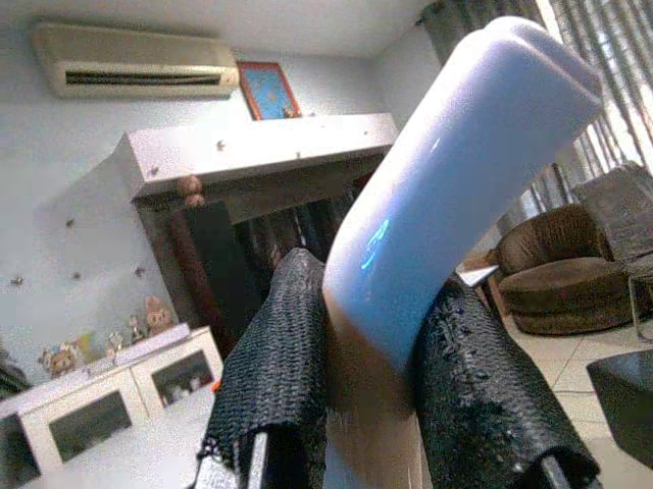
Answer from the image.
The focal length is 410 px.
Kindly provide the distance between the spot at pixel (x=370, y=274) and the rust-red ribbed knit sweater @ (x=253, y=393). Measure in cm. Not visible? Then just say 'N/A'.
N/A

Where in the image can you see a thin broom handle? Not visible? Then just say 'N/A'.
N/A

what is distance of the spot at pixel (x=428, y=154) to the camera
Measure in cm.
6.9 centimetres

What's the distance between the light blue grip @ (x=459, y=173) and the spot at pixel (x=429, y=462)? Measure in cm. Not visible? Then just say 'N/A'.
4.6 centimetres

